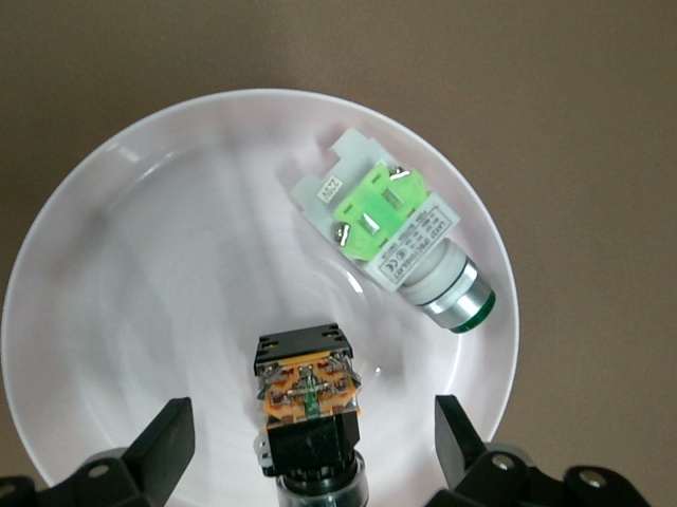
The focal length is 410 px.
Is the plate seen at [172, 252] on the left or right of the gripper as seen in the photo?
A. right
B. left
B
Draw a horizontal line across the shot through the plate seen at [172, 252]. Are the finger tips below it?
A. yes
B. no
A
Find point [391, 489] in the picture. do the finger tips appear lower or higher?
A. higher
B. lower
A
